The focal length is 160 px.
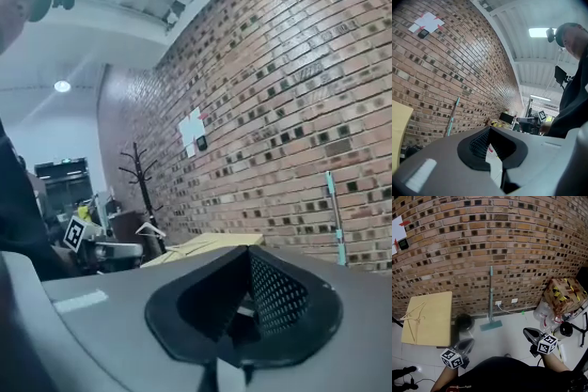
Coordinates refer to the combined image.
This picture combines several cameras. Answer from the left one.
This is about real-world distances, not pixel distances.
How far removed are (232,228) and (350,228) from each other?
0.744 meters

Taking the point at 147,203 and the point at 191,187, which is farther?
the point at 147,203

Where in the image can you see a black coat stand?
[137,170]

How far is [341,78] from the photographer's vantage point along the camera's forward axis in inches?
13.89

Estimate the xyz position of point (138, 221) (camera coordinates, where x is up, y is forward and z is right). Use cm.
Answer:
(-46.6, 301.9, -104.3)

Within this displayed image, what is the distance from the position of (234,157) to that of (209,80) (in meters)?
0.565

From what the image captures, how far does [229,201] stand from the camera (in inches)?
41.88

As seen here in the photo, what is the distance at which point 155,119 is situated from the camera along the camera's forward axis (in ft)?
5.454

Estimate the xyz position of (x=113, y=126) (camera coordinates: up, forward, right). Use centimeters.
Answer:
(147.6, 346.7, -193.4)

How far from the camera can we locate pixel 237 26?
24.93 inches

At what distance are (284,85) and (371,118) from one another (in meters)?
0.417

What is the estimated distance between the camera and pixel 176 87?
1235 millimetres

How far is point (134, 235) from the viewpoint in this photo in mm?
2945

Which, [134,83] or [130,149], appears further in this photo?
[130,149]

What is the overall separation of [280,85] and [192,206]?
115.2 centimetres

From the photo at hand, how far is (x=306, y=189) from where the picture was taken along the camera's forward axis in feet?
2.067

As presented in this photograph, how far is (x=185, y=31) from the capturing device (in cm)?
100.0

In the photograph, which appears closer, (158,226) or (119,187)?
(158,226)
